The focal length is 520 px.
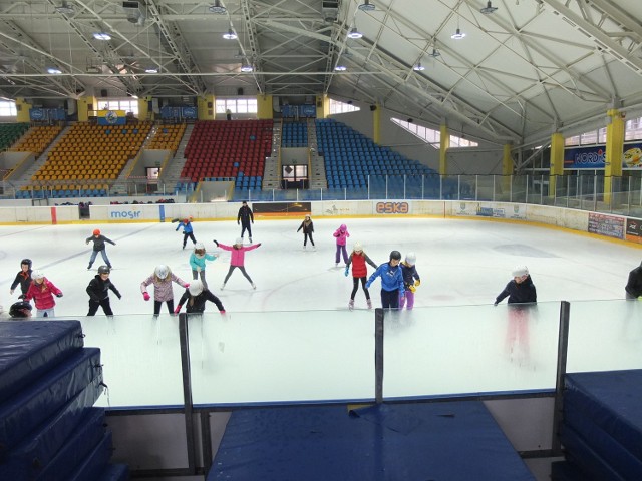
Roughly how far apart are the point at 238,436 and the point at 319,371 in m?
0.92

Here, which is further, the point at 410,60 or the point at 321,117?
the point at 321,117

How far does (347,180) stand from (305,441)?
3013 cm

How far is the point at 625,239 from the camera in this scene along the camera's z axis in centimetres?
1728

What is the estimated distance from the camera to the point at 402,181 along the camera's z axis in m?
28.1

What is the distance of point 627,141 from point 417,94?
1353 cm

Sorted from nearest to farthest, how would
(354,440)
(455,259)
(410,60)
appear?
(354,440), (455,259), (410,60)

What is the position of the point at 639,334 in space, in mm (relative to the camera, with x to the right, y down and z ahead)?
(2567, 756, 4164)

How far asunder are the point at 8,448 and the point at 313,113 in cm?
4077

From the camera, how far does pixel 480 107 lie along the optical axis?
28688 mm

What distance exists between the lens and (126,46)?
3122cm

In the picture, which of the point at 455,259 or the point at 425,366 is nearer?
the point at 425,366

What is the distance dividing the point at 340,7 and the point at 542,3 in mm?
10585

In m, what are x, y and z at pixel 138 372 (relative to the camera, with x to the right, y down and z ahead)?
(-1.42, 1.03, 4.03)

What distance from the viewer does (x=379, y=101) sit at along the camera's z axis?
125 feet

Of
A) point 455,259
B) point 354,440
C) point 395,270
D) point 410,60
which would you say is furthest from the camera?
point 410,60

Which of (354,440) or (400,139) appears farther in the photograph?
(400,139)

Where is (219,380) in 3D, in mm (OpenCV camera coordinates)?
(-788, 1083, 3998)

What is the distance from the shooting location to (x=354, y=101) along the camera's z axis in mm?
40406

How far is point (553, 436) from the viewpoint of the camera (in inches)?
159

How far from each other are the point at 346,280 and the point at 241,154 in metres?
25.8

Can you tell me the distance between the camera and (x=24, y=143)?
38.4 meters

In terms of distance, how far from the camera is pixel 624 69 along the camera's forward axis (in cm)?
1800
